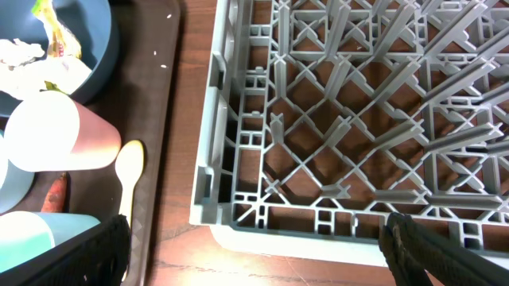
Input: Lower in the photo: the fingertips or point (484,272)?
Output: point (484,272)
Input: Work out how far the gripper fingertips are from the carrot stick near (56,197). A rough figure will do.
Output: 300 mm
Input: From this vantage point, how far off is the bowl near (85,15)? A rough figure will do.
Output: 350 mm
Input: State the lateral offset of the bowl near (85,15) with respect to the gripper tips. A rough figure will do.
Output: 230 mm left
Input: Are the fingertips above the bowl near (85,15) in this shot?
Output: no
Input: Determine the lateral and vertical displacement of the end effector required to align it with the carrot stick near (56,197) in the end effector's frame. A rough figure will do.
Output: 225 mm left, then 108 mm down
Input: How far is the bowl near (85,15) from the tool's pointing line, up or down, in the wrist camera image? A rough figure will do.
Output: 84 mm up
